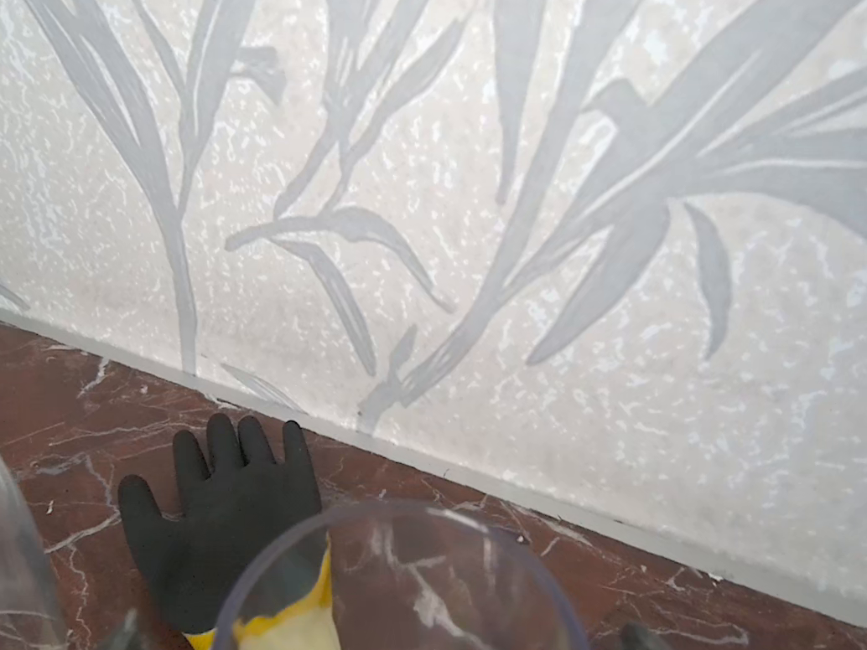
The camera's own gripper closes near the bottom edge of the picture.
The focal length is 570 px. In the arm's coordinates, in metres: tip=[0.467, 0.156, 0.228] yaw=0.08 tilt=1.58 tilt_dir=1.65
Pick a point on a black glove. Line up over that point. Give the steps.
Black glove: pixel (244, 499)
Where the gripper would land: below the picture
Offset right in the picture ~ -0.075 m
Offset up in the picture ~ 0.226 m
Picture right, in the arm's axes = (cos(yaw), sin(yaw)) = (cos(0.08), sin(0.08)) = (0.997, 0.080)
Picture up, in the arm's axes = (-sin(yaw), cos(yaw)) = (-0.080, 0.997)
Move = offset right * picture right + offset up * picture up = -0.075 * (0.997, 0.080) + 0.226 * (-0.080, 0.997) = (-0.093, 0.219) m
Target = tip + move = (0.467, 0.156) + (-0.093, 0.219) = (0.374, 0.375) m
Length of the move = sqrt((-0.093)**2 + 0.219**2) = 0.238 m
Already lined up (within 0.02 m)? 0.238 >= 0.02, so no
